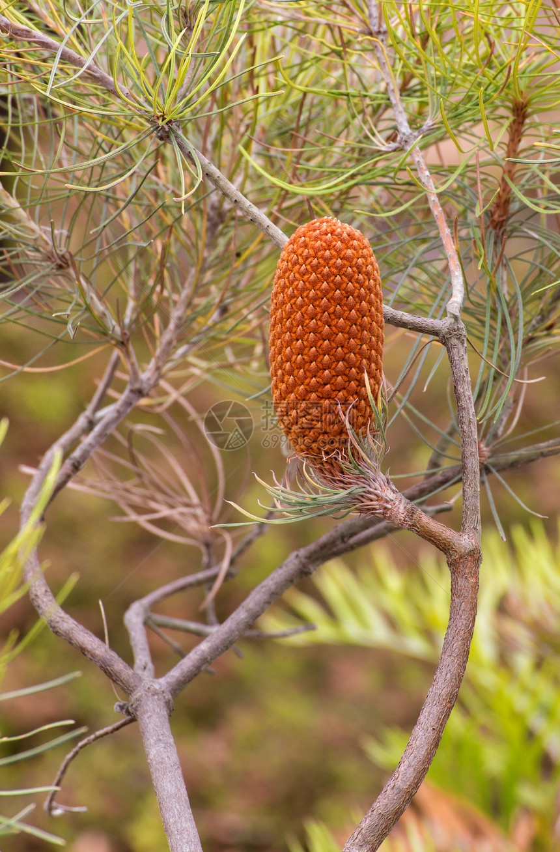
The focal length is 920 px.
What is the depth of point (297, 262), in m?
0.28
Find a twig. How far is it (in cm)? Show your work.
Location: (212, 628)
Endpoints: (146, 623), (316, 628)
Size in pixels = sqrt((316 - 146)^2 + (628 - 623)^2) = 170 px
Physical size: about 7.5 cm
Depth = focal length * physical size / size in pixels = 920 * 7.5 / 170 = 40.6 cm
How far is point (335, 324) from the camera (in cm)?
28.0
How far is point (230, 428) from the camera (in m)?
0.37
